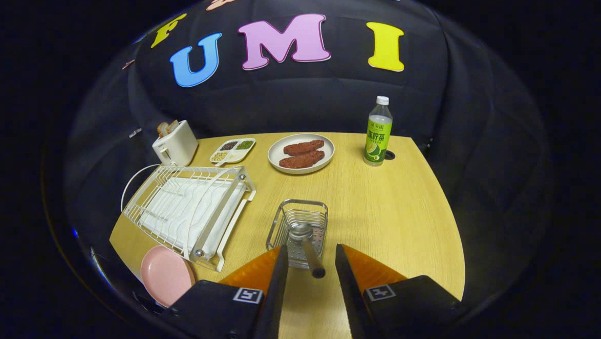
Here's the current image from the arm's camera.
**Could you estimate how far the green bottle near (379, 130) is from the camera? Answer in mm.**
374 mm, roughly.

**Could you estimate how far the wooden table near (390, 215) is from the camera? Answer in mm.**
301 mm, roughly.

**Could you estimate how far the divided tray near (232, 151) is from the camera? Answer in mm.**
574 mm, roughly.

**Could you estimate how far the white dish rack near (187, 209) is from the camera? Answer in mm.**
368 mm, roughly.

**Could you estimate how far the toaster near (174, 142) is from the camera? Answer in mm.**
485 mm, roughly.

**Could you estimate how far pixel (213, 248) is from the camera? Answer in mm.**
272 mm, roughly.

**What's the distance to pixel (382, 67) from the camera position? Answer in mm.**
It's roughly 496 mm from the lens.

